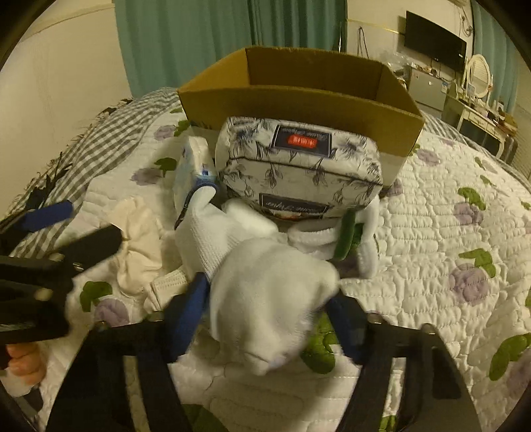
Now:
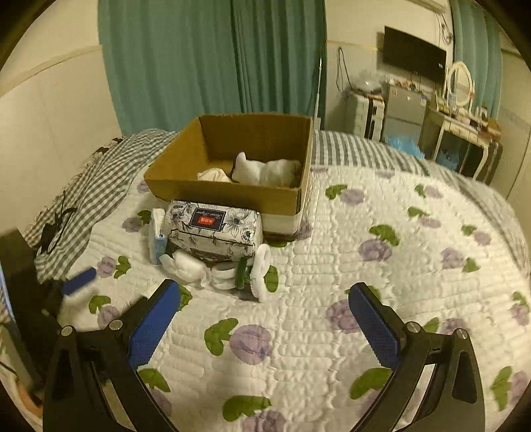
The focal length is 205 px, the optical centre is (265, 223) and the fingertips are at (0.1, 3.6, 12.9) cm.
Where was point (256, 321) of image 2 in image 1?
[372, 305]
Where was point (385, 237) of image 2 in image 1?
[472, 201]
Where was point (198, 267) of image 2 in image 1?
[266, 228]
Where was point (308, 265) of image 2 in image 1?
[409, 227]
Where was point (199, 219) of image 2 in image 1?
[290, 138]
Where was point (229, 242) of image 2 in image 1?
[346, 178]
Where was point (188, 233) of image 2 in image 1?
[268, 161]
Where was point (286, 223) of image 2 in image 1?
[392, 168]
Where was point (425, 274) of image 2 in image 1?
[518, 237]
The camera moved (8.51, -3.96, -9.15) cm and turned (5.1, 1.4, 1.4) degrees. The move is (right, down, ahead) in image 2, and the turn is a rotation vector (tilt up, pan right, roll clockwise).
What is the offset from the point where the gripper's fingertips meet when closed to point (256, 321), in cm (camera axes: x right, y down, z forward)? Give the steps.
Same point in image 1: (372, 305)
Lens distortion: too large to triangulate
Depth ≈ 20.8 cm
Right of the camera ≈ -0.9 cm
Down from the camera ≈ 10.8 cm
From the fingertips = (right, down, depth) − fingertips = (-0.9, 10.8, 20.8) − (0.1, 3.6, 12.9) = (-1.0, 7.2, 7.9) cm
Would the fingertips close on that exact spot? no
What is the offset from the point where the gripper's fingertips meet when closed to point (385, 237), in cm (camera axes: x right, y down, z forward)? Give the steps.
Same point in image 1: (472, 201)
Lens distortion: too large to triangulate
Depth ≈ 25.1 cm
Right of the camera ≈ 16.8 cm
Down from the camera ≈ 2.1 cm
From the fingertips = (right, down, depth) − fingertips = (16.8, 2.1, 25.1) − (0.1, 3.6, 12.9) = (16.7, -1.5, 12.2) cm
Would the fingertips close on that exact spot? no
